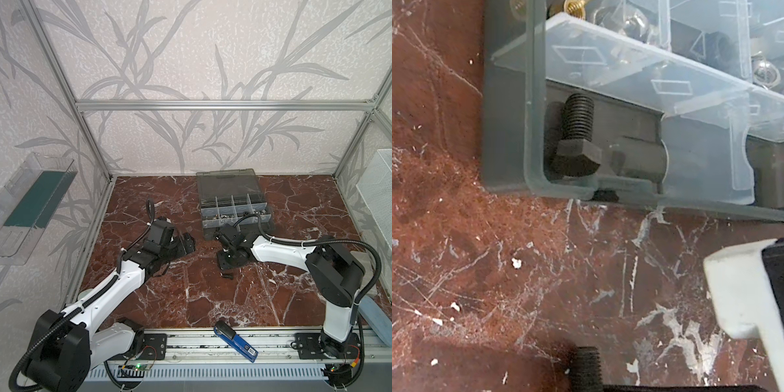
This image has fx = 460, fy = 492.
Question: Measure the straight-line distance from the case seen at column 499, row 137 to point column 480, row 48. [meters] Reply in plain English.
Answer: The distance is about 0.054 m.

Question: Measure the straight-line distance from point column 417, row 5 to point column 538, row 78. [meters] Reply in plain English.
Answer: The distance is about 0.072 m.

Question: Measure the straight-line distance from point column 769, row 133 to point column 734, row 164. [meters] Reply in plain English.
Answer: The distance is about 0.123 m.

Question: Measure the straight-line distance from point column 448, row 248 to point column 689, row 64. [meters] Reply in plain English.
Answer: The distance is about 0.146 m.

Question: Given point column 689, row 64 and point column 417, row 5, return the one closer to the camera. Reply in plain English.
Answer: The nearer one is point column 417, row 5.

Question: If I'm looking through this camera, how far away is point column 734, row 164? [meters] Reply in plain English.
Answer: Around 0.303 m.

Question: For point column 769, row 133 and the case seen at column 499, row 137, whose distance to the camera is larger? Reply in plain English.
Answer: Point column 769, row 133 is further away.

